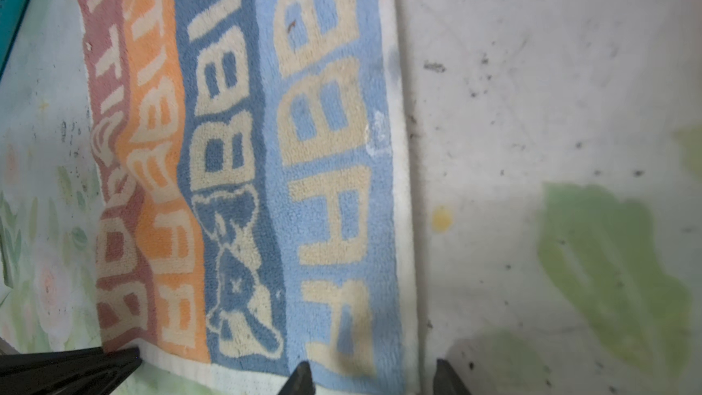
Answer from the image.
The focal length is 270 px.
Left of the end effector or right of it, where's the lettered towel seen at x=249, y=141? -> left
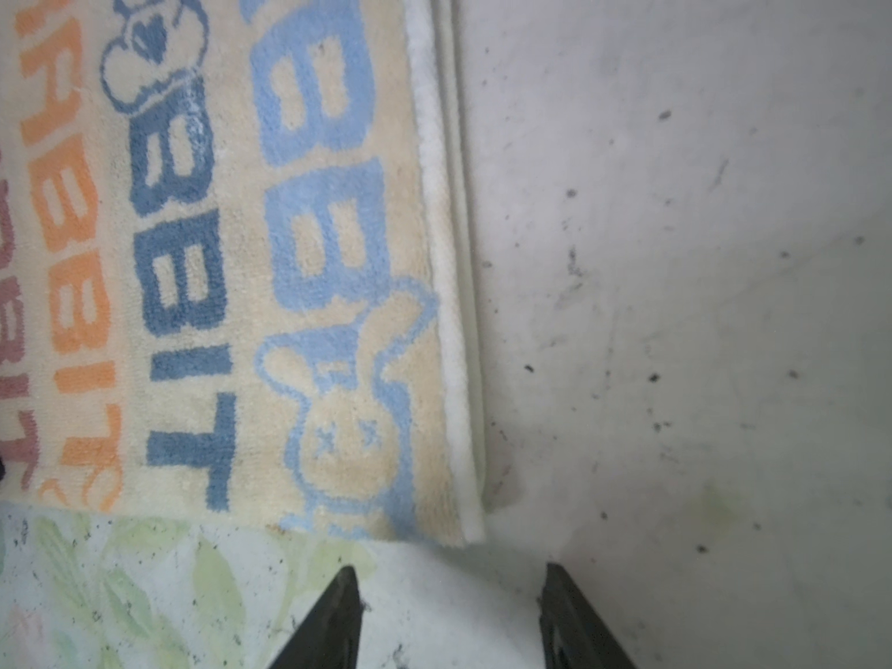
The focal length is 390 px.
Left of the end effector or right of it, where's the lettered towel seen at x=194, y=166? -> left
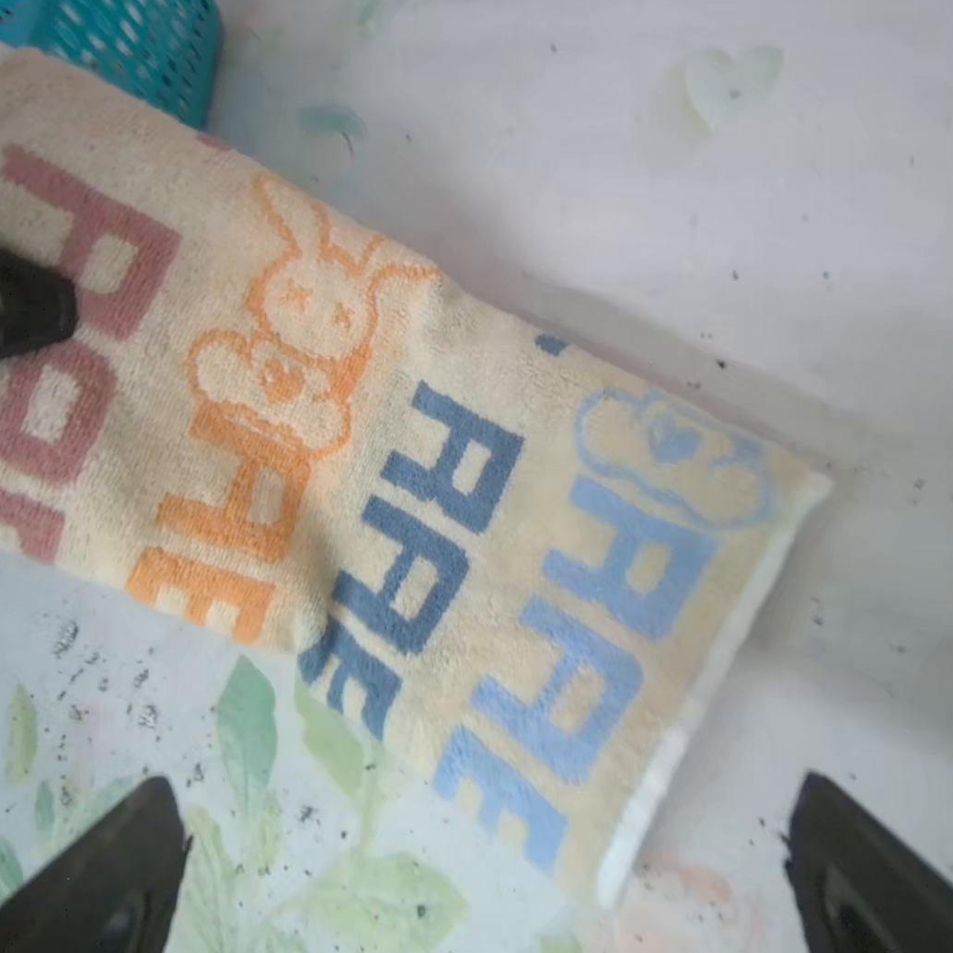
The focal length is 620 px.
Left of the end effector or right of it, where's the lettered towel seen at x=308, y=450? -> left
